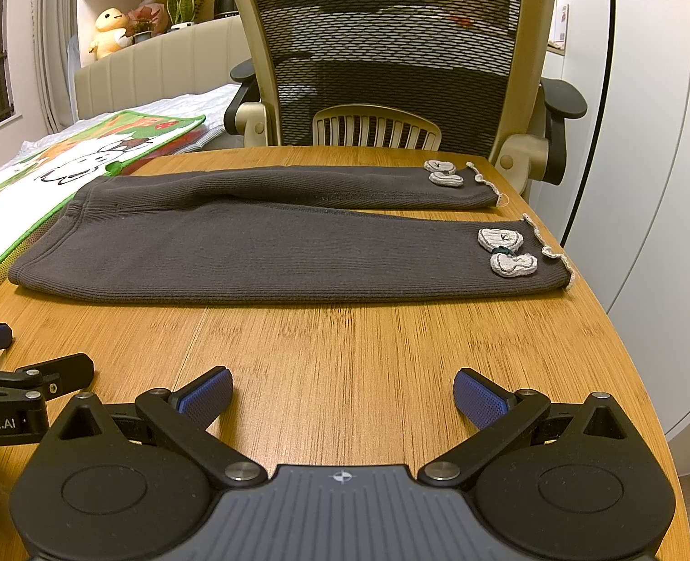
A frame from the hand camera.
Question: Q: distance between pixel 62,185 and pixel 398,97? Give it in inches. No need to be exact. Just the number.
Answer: 19

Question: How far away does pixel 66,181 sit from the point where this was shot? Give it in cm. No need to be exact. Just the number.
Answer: 34

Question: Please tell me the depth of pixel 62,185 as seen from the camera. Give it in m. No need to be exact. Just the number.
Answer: 0.33

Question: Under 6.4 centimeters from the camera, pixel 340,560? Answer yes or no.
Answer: Yes

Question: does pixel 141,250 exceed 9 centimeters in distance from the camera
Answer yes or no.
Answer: Yes

